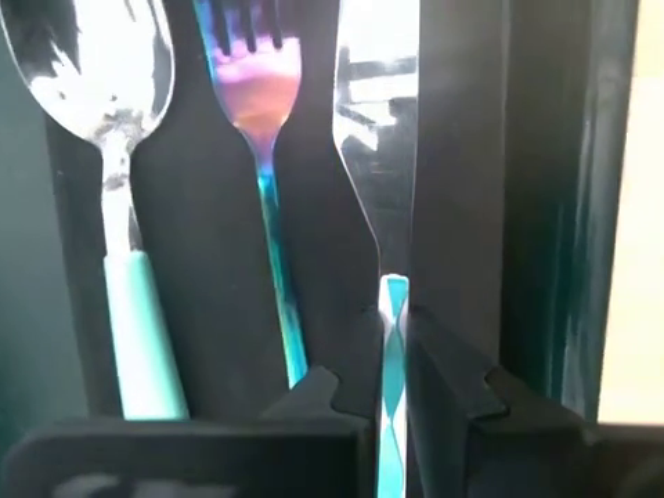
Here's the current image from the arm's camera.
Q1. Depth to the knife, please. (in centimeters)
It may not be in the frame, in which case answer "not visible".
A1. 11.5 cm

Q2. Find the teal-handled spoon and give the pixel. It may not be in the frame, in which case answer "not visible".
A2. (130,318)

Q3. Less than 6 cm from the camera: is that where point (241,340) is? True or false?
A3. false

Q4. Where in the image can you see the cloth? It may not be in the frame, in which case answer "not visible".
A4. not visible

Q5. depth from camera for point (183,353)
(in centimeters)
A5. 13.0 cm

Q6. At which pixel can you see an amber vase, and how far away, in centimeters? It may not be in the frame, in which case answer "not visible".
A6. not visible

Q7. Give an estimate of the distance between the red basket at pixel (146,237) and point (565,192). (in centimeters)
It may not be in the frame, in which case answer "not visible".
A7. not visible

